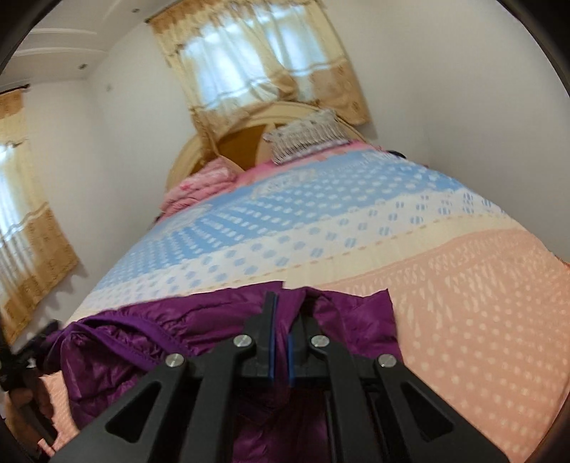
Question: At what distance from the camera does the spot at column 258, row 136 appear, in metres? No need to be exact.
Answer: The depth is 1.61 m.

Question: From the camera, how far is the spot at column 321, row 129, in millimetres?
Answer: 1388 mm or so.

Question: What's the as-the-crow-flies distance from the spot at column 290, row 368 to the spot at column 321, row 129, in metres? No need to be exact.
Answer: approx 1.60 m

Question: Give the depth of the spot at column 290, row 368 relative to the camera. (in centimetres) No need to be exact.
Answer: Depth: 7 cm.

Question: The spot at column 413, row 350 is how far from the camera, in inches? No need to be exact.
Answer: That's 7 in.

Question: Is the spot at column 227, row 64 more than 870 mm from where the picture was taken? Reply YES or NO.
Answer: YES

